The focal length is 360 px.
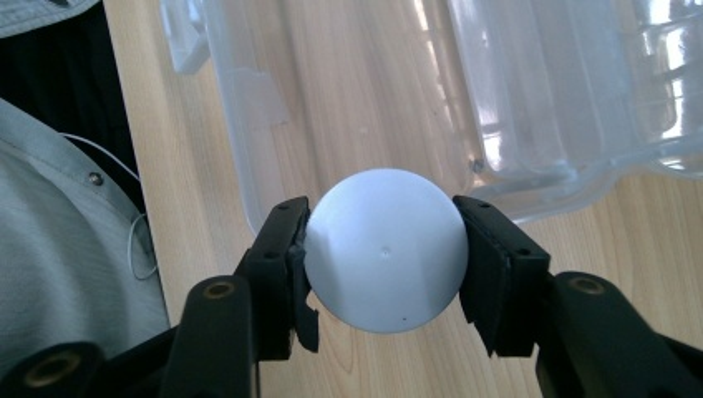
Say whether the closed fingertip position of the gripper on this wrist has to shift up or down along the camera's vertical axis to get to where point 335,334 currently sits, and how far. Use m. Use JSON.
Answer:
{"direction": "down", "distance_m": 0.094}

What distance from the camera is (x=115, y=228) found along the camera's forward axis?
10.51 inches

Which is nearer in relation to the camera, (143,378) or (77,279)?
(143,378)

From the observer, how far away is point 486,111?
27.7 cm

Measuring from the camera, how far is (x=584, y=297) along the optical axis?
0.063m

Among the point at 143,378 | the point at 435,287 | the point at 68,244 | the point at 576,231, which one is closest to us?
the point at 143,378

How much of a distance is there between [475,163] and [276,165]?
0.151 metres

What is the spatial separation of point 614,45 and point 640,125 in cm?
6.7

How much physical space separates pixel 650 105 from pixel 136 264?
42.7cm

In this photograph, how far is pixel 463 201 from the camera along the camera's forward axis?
3.86 inches

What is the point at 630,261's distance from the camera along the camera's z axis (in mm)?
281

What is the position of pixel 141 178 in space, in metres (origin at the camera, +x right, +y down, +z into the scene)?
(-0.154, -0.015, 0.264)

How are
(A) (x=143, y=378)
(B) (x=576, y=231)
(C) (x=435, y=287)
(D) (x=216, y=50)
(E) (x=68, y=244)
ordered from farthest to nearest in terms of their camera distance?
(B) (x=576, y=231) → (E) (x=68, y=244) → (D) (x=216, y=50) → (C) (x=435, y=287) → (A) (x=143, y=378)

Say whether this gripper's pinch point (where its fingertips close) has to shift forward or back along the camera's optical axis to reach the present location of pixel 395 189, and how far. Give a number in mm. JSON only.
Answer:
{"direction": "back", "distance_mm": 24}

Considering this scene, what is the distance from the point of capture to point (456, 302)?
272 mm

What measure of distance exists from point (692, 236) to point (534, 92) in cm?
17.1

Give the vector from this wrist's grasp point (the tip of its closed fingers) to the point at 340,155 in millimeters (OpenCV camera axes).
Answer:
(-16, -39, 158)

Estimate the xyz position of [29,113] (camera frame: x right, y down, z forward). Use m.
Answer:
(-0.219, -0.058, 0.243)

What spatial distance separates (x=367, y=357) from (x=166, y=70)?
261 mm

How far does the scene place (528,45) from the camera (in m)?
0.280

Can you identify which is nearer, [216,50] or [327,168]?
[216,50]

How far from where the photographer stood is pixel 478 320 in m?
0.083

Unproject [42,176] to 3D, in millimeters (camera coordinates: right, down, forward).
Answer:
(-211, -15, 245)

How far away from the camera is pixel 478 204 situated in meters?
0.096

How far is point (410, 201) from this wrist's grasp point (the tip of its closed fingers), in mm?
26

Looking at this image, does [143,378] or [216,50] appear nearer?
[143,378]

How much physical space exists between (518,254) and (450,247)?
1.9 cm
